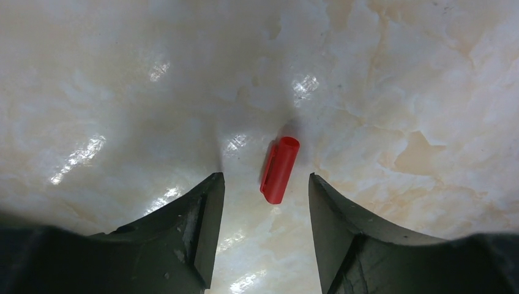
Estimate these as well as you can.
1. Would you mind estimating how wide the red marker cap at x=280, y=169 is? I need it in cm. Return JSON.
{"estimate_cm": 1.4}
